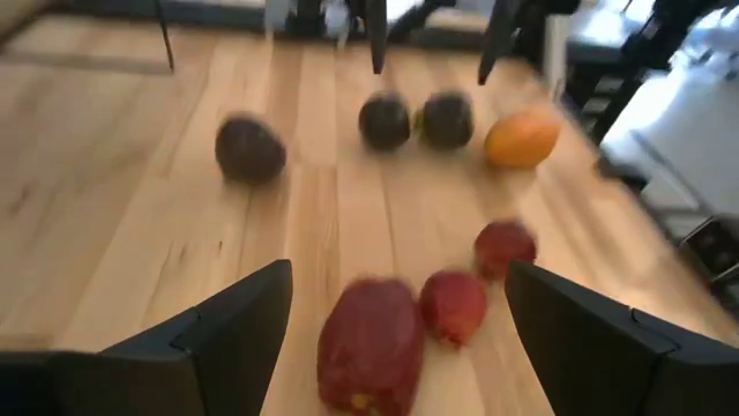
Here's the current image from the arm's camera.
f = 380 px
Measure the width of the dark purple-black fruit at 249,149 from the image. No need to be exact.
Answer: Approximately 6 cm
